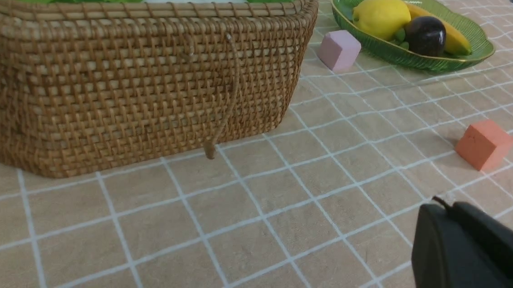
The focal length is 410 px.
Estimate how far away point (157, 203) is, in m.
0.292
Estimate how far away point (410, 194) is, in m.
0.362
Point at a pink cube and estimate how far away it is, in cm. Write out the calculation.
Pixel: (339, 49)
Edge pixels: (328, 67), (349, 32)
Span in the image = sqrt((349 - 328)**2 + (67 - 32)**2) = 41 px
Real span ~ 5.0 cm
Depth = focal length * real span / span in the image = 410 * 5.0 / 41 = 50.0 cm
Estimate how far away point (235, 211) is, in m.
0.302
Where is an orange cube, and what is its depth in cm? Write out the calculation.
Pixel: (483, 144)
Edge pixels: (465, 130), (503, 159)
Span in the image = sqrt((503 - 465)**2 + (159 - 130)**2) = 48 px
Real span ~ 4.7 cm
Depth = focal length * real span / span in the image = 410 * 4.7 / 48 = 40.1 cm
